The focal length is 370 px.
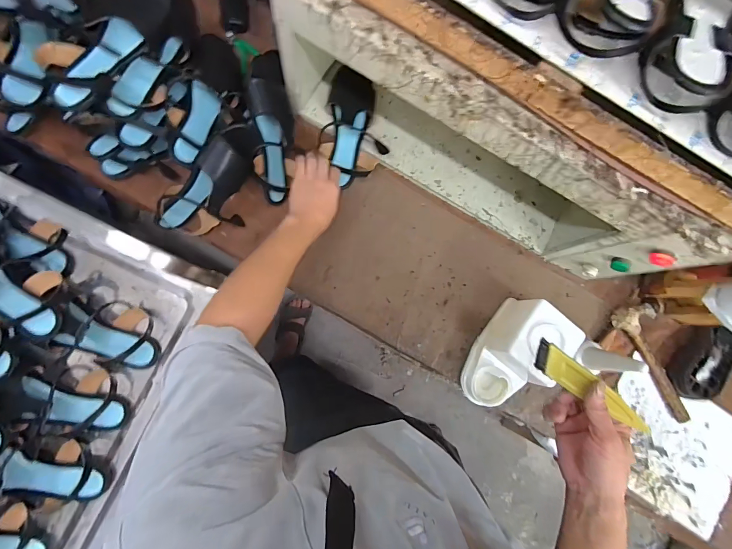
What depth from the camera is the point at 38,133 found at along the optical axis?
65.2cm

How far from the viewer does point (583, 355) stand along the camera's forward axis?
2.162 ft

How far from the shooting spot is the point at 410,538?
0.264 metres

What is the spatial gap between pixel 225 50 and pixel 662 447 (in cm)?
109.2

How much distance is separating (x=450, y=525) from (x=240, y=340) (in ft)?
0.868

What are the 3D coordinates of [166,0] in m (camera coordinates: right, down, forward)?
(-0.288, -0.395, 0.523)

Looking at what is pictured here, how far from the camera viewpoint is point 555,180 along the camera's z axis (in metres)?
0.494

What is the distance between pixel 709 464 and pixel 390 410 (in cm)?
61.7

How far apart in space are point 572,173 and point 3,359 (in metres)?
0.827

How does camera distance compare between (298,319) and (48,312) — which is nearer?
(48,312)

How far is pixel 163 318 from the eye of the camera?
2.044 feet

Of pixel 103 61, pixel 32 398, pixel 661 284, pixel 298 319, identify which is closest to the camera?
pixel 103 61

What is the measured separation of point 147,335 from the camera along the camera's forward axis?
58.0 cm

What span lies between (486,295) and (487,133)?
1.075 ft

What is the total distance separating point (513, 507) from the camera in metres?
1.316

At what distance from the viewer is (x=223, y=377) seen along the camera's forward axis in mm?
340

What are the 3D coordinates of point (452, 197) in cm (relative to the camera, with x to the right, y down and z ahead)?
(17.0, -15.1, 71.5)

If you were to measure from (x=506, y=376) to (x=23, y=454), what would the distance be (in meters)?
0.745

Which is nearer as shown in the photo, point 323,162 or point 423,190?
point 323,162

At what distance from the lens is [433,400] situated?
1.335m

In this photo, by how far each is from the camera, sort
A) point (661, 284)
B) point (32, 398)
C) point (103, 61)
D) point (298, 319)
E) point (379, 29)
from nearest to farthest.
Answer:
point (379, 29)
point (103, 61)
point (32, 398)
point (661, 284)
point (298, 319)

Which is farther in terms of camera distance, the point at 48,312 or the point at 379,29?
the point at 48,312

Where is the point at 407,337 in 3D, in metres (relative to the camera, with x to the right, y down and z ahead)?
(0.077, 0.118, 0.687)
